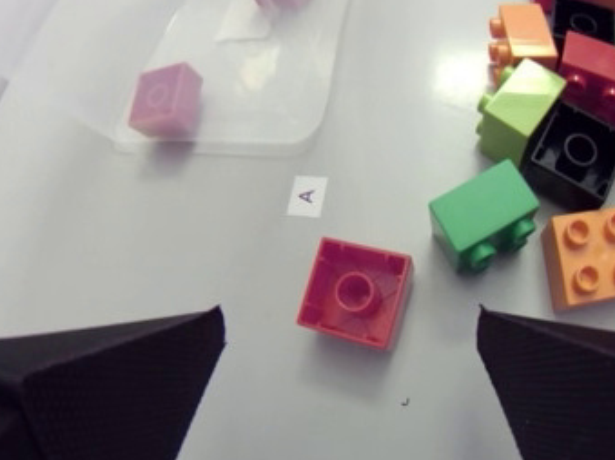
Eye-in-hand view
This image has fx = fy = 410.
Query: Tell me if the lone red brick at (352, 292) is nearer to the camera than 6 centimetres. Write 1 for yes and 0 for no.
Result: 0
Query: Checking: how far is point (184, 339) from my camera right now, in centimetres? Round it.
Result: 9 centimetres
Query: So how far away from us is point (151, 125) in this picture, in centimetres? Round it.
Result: 20 centimetres
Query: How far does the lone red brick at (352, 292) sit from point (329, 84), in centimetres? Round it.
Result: 10 centimetres
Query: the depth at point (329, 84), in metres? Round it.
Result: 0.19 metres
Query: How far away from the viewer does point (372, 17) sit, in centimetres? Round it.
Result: 20 centimetres
